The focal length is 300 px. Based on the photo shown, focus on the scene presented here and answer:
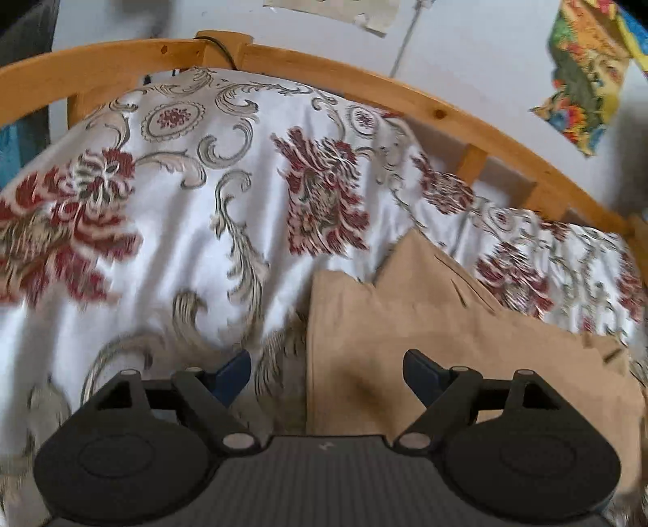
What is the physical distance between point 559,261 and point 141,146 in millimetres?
662

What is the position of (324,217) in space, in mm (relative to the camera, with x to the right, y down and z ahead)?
(-2, -71, 326)

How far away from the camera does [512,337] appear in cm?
31.1

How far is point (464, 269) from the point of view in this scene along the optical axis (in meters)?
0.369

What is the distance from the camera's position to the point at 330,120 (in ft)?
1.251

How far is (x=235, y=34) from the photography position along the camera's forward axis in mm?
394

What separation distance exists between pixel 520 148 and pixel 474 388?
61.2 centimetres

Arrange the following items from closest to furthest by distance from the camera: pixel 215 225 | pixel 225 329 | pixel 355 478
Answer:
pixel 355 478 < pixel 225 329 < pixel 215 225

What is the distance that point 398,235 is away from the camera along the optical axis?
1.287 feet

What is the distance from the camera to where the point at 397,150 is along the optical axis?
465mm

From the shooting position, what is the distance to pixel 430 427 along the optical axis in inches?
2.58

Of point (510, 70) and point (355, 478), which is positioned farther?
point (510, 70)

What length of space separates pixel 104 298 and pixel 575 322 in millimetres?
610

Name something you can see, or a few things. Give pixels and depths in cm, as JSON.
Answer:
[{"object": "tan garment", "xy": [425, 324], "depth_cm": 29.3}, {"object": "floral bedspread", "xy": [203, 203], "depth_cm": 22.0}, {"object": "wooden bed rail", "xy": [365, 81], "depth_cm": 45.2}]

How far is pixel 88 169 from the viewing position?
0.174 m

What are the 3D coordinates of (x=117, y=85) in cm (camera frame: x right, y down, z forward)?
(-26.6, -25.0, 25.1)

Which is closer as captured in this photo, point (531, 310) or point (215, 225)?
point (215, 225)

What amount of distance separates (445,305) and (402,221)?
0.146 metres
